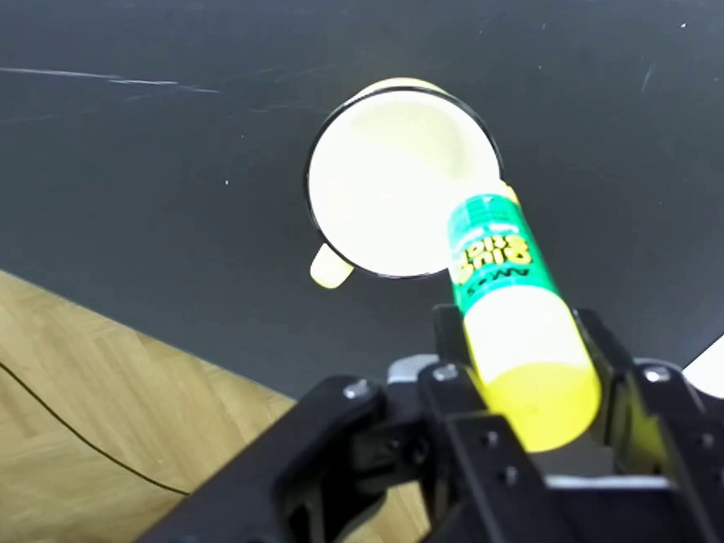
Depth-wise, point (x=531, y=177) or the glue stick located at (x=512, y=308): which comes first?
The glue stick located at (x=512, y=308) is the nearer one.
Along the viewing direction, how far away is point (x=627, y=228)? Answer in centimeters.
Estimated at 38.3 centimeters.
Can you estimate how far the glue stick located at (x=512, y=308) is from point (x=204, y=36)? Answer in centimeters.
Somewhere around 27.7 centimeters.
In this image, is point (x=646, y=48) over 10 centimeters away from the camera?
yep
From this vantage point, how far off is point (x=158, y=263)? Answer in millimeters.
I'd say 411 millimeters.
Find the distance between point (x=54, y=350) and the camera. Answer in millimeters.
Close to 1322 millimeters.
